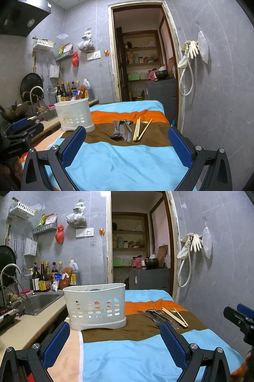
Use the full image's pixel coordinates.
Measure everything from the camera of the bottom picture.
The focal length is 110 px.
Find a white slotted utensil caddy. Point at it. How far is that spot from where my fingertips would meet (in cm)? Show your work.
Where the fingertips would meet: pixel (113, 320), depth ≈ 13.1 cm
White slotted utensil caddy: pixel (96, 306), depth ≈ 29.6 cm
Ahead = object depth - fingertip depth = 29.6 - 13.1 = 16.5 cm
Right of the fingertips ≈ -4.7 cm
Down from the fingertips ≈ 0.7 cm
Total distance = √(ahead² + right² + down²) = √(16.5² + (-4.7)² + 0.7²) = 17.2 cm
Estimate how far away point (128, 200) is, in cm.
173.7
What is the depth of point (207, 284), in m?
0.694
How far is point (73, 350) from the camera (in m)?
0.222
